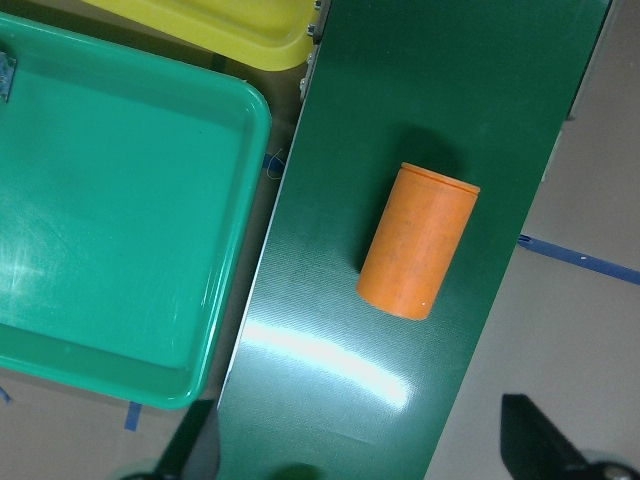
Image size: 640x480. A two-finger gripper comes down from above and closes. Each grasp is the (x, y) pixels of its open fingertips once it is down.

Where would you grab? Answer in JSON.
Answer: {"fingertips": [[358, 222], [465, 257]]}

